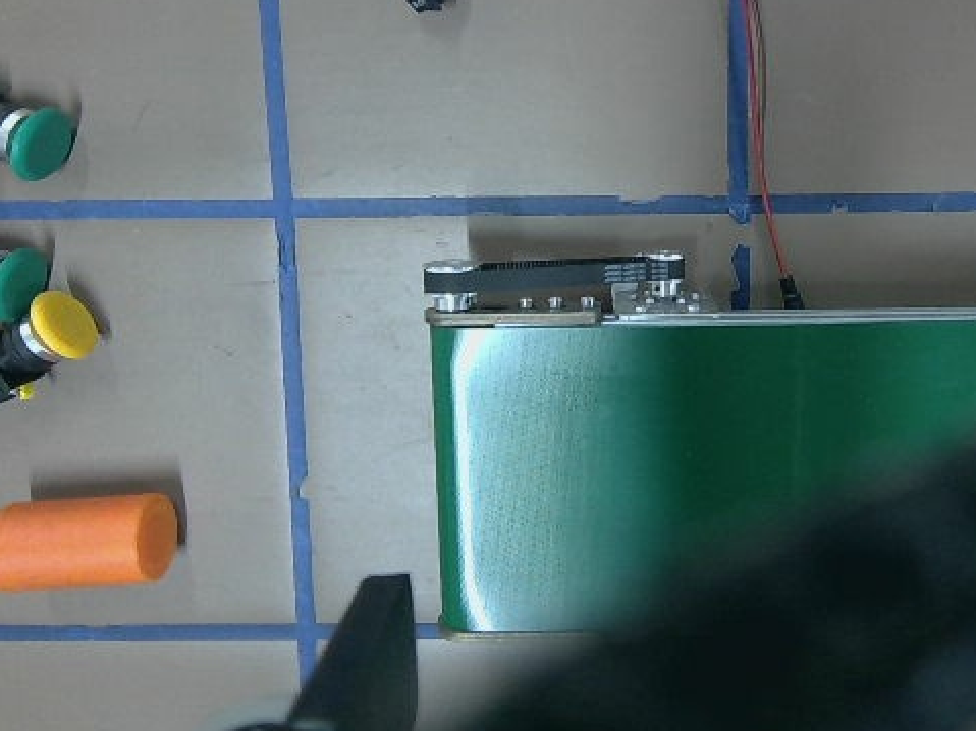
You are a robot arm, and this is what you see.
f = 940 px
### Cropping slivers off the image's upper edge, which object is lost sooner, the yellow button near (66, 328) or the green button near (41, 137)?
The green button.

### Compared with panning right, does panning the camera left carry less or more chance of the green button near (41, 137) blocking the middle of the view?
More.

